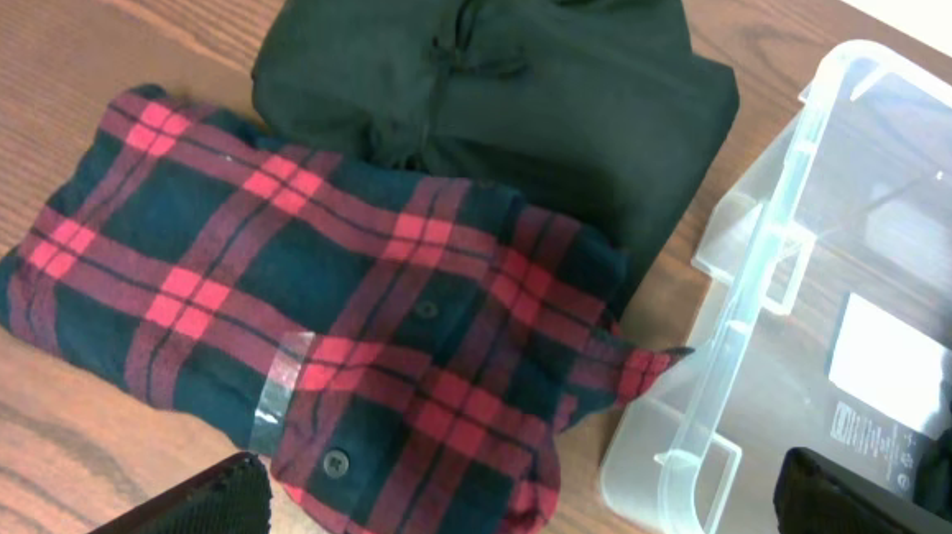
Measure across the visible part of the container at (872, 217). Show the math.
True size: about 20.4 cm
Opposite edges: (703, 238), (944, 413)
Apparent size = sqrt((944 - 703)^2 + (413 - 238)^2) = 298 px
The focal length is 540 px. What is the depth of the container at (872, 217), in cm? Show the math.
Distance from the camera = focal length * true size / apparent size = 540 * 20.4 / 298 = 37.0 cm
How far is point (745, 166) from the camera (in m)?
0.406
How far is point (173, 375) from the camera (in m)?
0.233
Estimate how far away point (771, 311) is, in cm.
36.0
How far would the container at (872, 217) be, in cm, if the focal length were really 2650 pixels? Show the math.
Distance from the camera = focal length * true size / apparent size = 2650 * 20.4 / 298 = 181.4 cm
